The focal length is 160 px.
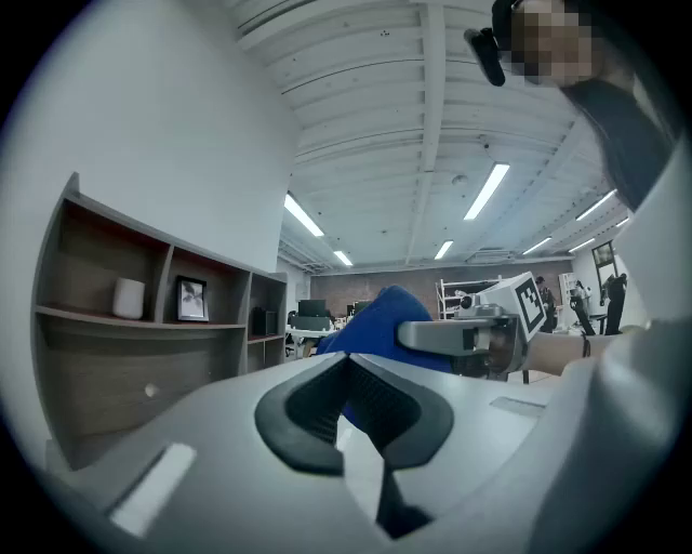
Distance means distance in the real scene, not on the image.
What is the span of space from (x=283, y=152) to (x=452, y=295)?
17.884 feet

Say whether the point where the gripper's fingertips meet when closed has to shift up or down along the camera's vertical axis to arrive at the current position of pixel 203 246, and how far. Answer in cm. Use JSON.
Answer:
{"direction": "up", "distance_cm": 16.7}

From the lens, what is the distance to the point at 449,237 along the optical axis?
3638 millimetres

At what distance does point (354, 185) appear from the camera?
2313 millimetres

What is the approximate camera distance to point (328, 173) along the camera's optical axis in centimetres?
209.5

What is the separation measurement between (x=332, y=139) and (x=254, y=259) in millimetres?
1689

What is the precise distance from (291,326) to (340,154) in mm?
3012

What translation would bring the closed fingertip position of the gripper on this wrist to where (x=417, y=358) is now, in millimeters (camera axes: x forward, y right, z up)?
(32, 64, -30)

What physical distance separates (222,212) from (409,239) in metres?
3.96

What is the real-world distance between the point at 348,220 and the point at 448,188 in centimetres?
190.2

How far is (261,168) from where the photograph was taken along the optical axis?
0.85 metres

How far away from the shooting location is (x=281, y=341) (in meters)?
0.77

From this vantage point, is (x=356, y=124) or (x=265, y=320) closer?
(x=265, y=320)

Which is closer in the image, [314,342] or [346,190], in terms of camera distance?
[346,190]

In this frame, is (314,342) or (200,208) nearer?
(200,208)

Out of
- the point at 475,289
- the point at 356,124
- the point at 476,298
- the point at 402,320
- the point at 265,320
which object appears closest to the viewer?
the point at 402,320

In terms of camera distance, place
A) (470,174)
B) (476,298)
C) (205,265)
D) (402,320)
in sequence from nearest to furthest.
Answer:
(402,320) → (476,298) → (205,265) → (470,174)

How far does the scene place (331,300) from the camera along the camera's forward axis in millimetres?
5408

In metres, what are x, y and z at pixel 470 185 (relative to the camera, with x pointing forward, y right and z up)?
(2.026, 2.021, 1.418)

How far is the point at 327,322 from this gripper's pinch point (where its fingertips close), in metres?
2.96

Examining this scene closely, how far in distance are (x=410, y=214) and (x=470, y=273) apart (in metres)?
3.50

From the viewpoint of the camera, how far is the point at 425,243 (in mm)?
4029

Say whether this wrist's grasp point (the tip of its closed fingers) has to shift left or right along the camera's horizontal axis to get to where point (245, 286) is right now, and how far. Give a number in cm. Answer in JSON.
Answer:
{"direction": "left", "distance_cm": 39.5}

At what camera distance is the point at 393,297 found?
175 millimetres

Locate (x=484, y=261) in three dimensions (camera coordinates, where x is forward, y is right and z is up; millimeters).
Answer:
(4405, 4653, 431)

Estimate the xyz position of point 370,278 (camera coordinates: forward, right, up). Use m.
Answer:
(5.333, 0.867, -0.141)

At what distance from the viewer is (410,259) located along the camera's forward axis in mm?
4925
